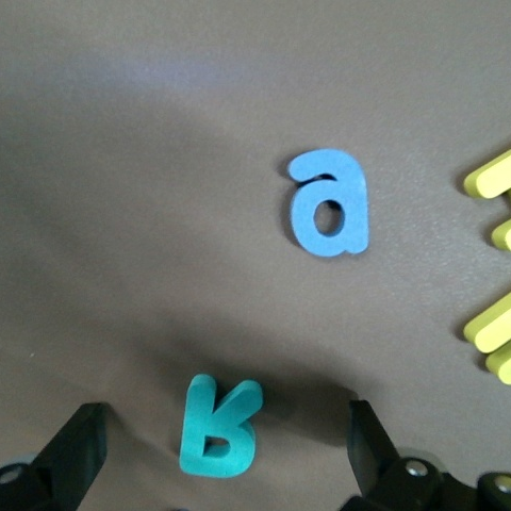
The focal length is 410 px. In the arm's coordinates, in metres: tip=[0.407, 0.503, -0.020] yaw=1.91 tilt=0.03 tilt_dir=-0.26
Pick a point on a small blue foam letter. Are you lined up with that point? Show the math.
Small blue foam letter: pixel (228, 458)
Going straight down, the gripper lands at: (226, 407)
Error right in the image ~ 0.002 m
Error up in the image ~ -0.006 m
Image right, in the arm's axes = (cos(yaw), sin(yaw)) = (cos(1.91), sin(1.91)) = (-0.333, 0.943)
Image up, in the arm's axes = (-sin(yaw), cos(yaw)) = (-0.943, -0.333)
Move = error right * image right + error up * image up = 0.002 * (-0.333, 0.943) + (-0.006) * (-0.943, -0.333) = (0.005, 0.004) m
Goal = tip + move = (0.407, 0.503) + (0.005, 0.004) = (0.412, 0.507) m
Distance to move = sqrt(0.005**2 + 0.004**2) = 0.006 m
Lined up (within 0.02 m)? 0.006 < 0.02, so yes
